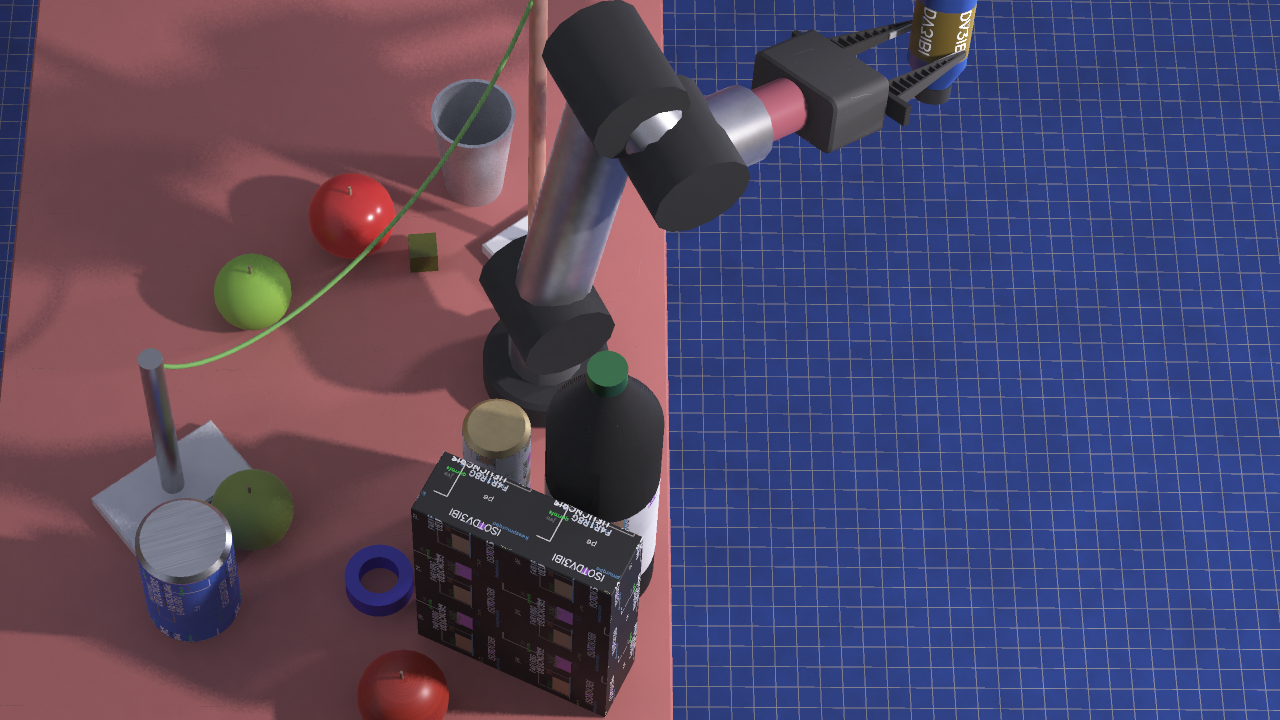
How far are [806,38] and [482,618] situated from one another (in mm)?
507

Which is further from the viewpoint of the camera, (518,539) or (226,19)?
(226,19)

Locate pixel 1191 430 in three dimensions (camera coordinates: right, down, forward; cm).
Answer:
(59.0, 7.5, 363.0)

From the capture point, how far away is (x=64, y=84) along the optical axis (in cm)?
292.8

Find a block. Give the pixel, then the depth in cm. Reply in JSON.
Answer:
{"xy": [423, 252], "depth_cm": 282.6}

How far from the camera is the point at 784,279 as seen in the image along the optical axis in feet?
12.172

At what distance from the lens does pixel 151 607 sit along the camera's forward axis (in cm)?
263.8

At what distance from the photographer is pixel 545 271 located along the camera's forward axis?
261.9 centimetres

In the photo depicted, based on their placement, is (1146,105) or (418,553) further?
(1146,105)

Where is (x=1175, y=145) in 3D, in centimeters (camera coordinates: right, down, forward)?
(60.2, -24.1, 381.6)

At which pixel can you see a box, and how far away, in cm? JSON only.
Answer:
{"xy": [526, 583], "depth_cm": 250.7}

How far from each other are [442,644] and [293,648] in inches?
4.60

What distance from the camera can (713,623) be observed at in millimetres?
3496

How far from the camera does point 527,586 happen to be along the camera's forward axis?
2510mm

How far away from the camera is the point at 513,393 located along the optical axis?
2.747m

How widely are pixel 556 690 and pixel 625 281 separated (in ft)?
1.265

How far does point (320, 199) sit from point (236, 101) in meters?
0.170

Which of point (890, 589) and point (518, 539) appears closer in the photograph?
point (518, 539)

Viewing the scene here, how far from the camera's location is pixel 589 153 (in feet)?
8.199
